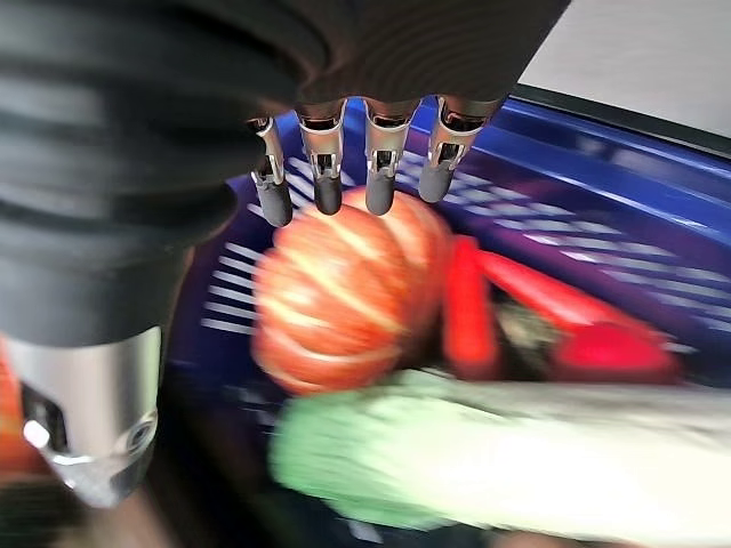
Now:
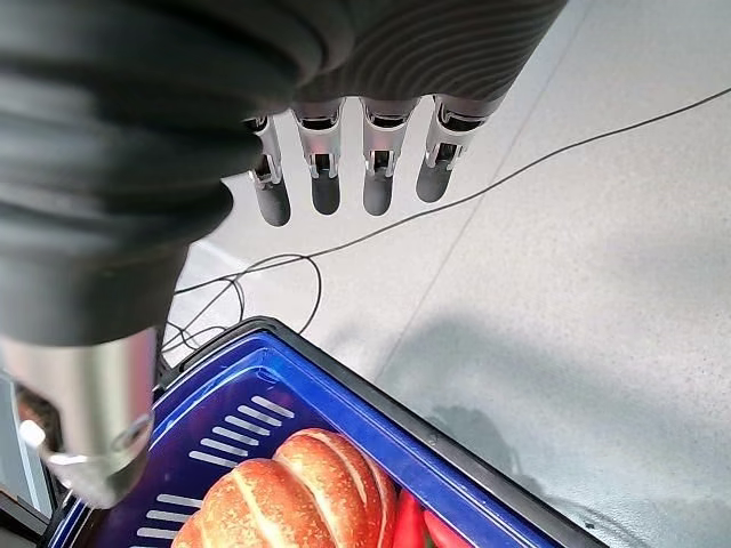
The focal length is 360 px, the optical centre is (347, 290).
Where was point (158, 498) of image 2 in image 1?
[220, 260]
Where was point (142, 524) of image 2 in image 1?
[209, 283]
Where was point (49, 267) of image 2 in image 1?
on the gripper
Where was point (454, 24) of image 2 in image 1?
on the gripper
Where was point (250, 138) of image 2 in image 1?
on the gripper
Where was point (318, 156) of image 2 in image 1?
on the gripper
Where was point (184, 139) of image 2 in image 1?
on the gripper
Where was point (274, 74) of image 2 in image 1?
on the gripper
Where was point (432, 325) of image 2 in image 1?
hidden
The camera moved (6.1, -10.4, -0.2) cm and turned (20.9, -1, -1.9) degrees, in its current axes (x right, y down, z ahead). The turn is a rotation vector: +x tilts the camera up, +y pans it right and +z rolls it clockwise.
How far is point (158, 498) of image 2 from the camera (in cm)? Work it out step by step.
In image 1: (220, 260)
Lens distortion: small
With the camera's turn undone = (220, 260) rotated by (-20.9, 1, 1.9) degrees = (222, 390)
Parallax in y = 390 - 498 = -108 px
Pixels from centre = 390 - 290 = 100 px
Depth = (focal length · move down - pixels from centre · move ahead) / parallax = (360 · (-10.4) - 100 · (-0.2)) / (-108) = (-3744 - (-20)) / (-108) = -3724 / (-108) = 34.5 cm
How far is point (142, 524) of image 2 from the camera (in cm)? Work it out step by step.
In image 1: (209, 283)
Lens distortion: small
With the camera's turn undone = (209, 283) rotated by (-20.9, 1, 1.9) degrees = (206, 414)
Parallax in y = 414 - 524 = -110 px
Pixels from centre = 414 - 290 = 124 px
Depth = (focal length · move down - pixels from centre · move ahead) / parallax = (360 · (-10.4) - 124 · (-0.2)) / (-110) = (-3744 - (-24.8)) / (-110) = -3719.2 / (-110) = 33.8 cm
